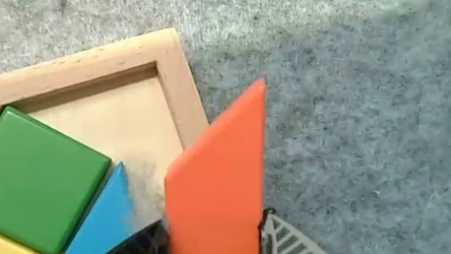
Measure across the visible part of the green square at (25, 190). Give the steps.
Actual size ≈ 3.5 cm
Edges: (3, 234), (56, 130)
Size in pixels = √((56 − 3)² + (234 − 130)²) = 117 px
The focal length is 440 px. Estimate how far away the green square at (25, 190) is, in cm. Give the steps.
Depth = focal length × actual size / size in pixels = 440 × 3.5 / 117 = 13.2 cm
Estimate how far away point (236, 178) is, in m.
0.12
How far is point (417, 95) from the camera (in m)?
0.16
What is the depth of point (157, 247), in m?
0.12
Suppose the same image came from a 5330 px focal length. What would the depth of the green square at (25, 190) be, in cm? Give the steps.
Depth = focal length × actual size / size in pixels = 5330 × 3.5 / 117 = 159.4 cm
